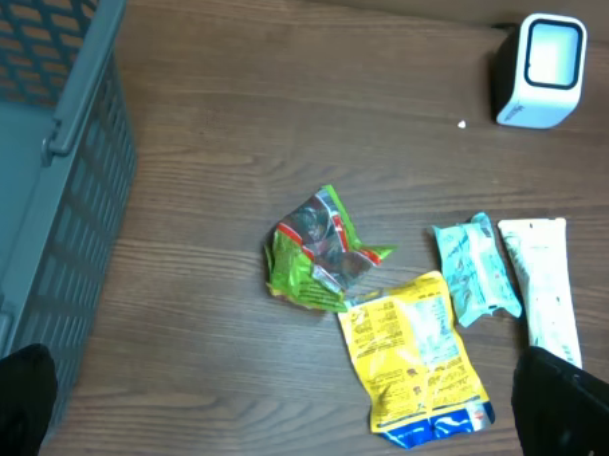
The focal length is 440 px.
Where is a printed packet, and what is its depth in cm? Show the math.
Position in the image: (319, 259)
Edges: (281, 220), (349, 287)
Span in the image = sqrt((349 - 281)^2 + (287 - 220)^2) = 95 px
True span: about 10.5 cm
Depth = focal length * true span / span in the image = 440 * 10.5 / 95 = 48.6 cm
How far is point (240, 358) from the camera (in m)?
0.484
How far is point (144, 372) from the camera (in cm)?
47.2
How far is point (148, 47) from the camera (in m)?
0.585
